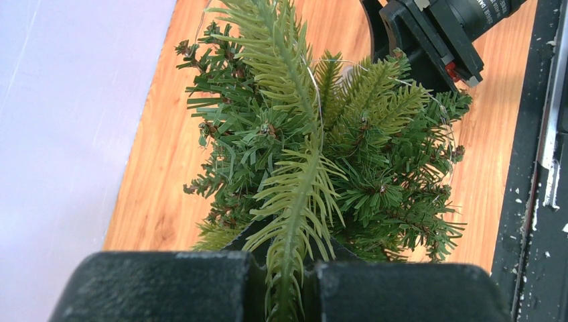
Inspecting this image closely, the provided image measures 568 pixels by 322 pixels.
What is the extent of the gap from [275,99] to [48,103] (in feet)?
1.777

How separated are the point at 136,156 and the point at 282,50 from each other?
622 millimetres

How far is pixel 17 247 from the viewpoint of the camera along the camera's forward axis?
481 mm

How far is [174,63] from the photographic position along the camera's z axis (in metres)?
0.647

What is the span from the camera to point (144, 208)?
60.7 cm

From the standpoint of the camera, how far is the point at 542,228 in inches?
15.26

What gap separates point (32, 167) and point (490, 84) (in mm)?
749

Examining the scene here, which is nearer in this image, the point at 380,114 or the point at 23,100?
the point at 380,114

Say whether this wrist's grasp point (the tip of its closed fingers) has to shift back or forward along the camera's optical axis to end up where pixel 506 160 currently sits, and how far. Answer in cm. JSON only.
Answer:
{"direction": "forward", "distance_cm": 26.4}

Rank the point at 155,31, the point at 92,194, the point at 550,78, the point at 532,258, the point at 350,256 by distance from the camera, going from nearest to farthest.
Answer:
the point at 350,256 < the point at 532,258 < the point at 550,78 < the point at 92,194 < the point at 155,31

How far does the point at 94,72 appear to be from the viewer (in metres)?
0.540

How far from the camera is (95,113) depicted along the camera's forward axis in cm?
55.8

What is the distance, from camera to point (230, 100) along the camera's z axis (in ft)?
0.465

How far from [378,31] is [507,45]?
1.059 feet

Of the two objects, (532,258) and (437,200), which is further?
(532,258)

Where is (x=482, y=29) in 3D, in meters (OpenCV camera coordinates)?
(0.141, -0.097, 0.208)

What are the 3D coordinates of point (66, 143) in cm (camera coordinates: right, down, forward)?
(-40.5, -3.8, 52.1)

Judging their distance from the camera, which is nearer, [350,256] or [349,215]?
[350,256]

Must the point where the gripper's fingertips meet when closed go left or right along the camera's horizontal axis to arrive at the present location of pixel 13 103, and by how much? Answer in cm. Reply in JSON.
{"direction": "left", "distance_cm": 42.3}

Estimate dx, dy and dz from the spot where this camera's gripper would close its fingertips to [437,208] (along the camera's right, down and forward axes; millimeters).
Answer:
(81, 6, 5)

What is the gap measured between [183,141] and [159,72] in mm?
186

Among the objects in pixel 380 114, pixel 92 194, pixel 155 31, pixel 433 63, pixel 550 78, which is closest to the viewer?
pixel 380 114

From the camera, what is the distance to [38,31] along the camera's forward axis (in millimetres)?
453

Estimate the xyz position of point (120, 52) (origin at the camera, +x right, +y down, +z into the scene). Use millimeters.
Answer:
(-342, -226, 583)

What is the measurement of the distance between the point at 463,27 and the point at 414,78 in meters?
0.045

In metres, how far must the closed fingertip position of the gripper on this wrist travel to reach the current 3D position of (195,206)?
0.462

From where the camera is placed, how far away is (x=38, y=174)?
0.488 m
